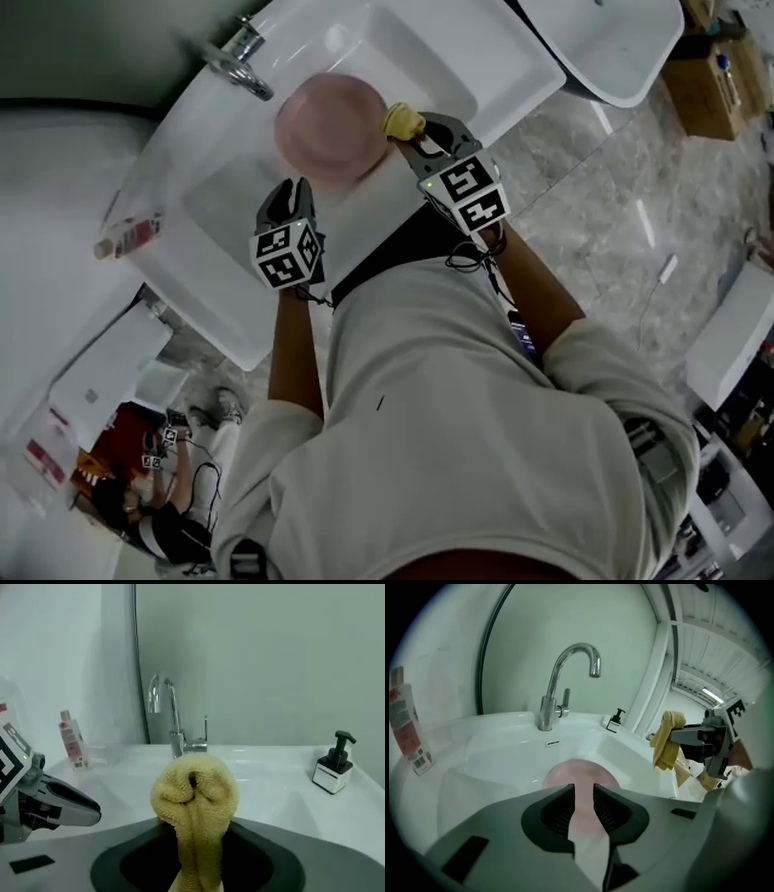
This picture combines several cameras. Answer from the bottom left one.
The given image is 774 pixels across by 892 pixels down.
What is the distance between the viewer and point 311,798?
0.28 metres

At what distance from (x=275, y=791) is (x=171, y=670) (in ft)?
1.79

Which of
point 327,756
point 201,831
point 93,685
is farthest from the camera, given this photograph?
point 93,685

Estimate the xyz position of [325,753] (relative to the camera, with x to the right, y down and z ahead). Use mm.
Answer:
(395, 43, 371)

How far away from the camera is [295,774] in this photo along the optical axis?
37.1 cm

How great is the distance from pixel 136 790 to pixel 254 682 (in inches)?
20.74

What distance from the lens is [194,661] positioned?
0.55 metres

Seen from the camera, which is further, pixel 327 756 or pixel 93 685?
pixel 93 685

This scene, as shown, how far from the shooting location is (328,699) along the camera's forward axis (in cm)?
44.3

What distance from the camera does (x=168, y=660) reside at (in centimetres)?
57.3

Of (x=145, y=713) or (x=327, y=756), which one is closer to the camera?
(x=327, y=756)

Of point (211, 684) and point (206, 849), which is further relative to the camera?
point (211, 684)

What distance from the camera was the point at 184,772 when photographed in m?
0.08

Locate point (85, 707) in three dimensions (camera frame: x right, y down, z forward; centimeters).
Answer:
(-42.0, -12.2, 54.2)

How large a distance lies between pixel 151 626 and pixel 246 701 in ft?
1.59

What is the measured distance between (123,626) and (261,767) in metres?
0.74

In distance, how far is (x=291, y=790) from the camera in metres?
0.32

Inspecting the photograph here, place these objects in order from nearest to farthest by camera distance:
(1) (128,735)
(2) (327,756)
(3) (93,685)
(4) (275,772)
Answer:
(2) (327,756) → (4) (275,772) → (3) (93,685) → (1) (128,735)

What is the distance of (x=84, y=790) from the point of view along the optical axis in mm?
420

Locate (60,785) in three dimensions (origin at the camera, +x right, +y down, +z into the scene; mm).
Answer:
(-219, 76, 209)

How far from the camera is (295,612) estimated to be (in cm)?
39.2

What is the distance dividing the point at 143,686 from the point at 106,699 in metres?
0.18

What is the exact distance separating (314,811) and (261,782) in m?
0.14
